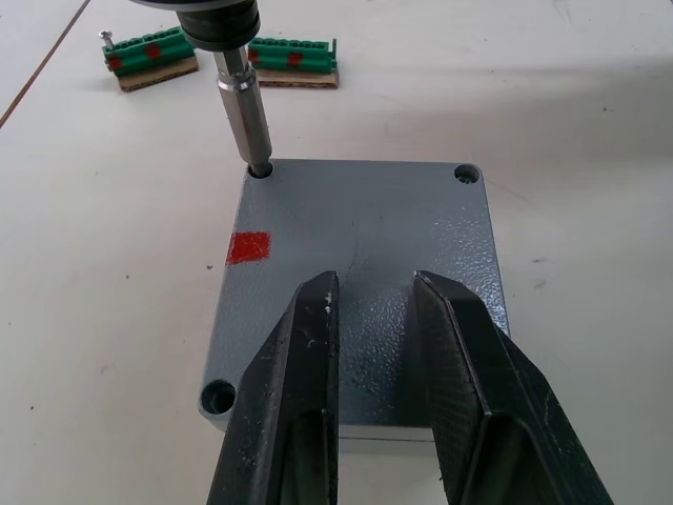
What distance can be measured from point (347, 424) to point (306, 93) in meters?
0.189

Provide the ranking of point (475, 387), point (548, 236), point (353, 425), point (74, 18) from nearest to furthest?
point (475, 387) < point (353, 425) < point (548, 236) < point (74, 18)

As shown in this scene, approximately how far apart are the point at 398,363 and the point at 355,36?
0.227 metres

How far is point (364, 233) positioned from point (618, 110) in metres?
0.198

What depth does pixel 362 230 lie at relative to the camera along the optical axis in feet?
0.378

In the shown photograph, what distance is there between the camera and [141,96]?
0.231m

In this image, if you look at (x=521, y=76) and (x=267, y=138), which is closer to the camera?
(x=267, y=138)

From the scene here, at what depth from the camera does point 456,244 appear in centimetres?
11.2

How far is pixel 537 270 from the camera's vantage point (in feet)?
0.560

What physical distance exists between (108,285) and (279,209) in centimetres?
9.8

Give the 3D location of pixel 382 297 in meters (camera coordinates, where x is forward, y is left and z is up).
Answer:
(0.102, -0.011, -0.011)

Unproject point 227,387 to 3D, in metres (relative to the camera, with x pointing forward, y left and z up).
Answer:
(0.094, 0.025, -0.031)

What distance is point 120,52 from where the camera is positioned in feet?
0.712

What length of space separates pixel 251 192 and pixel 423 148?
0.375ft

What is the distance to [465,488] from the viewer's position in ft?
0.213

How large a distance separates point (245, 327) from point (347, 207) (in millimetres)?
44

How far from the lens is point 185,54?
231mm

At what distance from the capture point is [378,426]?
87 millimetres

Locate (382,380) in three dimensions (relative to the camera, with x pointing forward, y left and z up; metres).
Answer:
(0.091, -0.010, -0.028)

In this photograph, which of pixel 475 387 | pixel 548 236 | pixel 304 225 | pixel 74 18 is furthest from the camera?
pixel 74 18

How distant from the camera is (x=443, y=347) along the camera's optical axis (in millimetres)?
74

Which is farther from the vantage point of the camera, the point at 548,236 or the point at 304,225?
the point at 548,236

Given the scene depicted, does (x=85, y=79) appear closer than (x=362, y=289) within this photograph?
No
